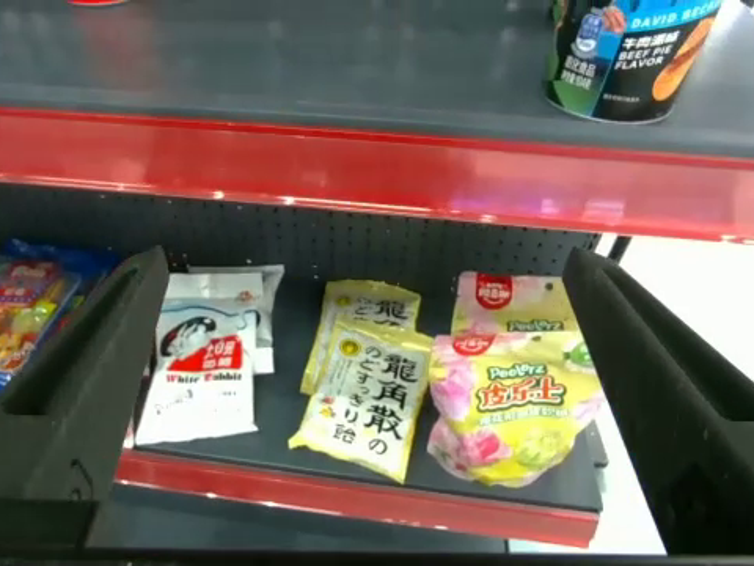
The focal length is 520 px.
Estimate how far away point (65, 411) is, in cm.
7.7
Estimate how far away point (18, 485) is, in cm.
6.6
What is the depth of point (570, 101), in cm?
25.7
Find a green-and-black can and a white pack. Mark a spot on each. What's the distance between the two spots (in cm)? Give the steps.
Green-and-black can: pixel (630, 41), depth ≈ 22.5 cm
White pack: pixel (197, 406), depth ≈ 60.0 cm
Offset in the image plane ≈ 37.6 cm
Depth offset = 60.0 − 22.5 = 37.5 cm
Total distance = √(offset in the image plane² + depth offset²) = √(37.6² + 37.5²) = 53.1 cm
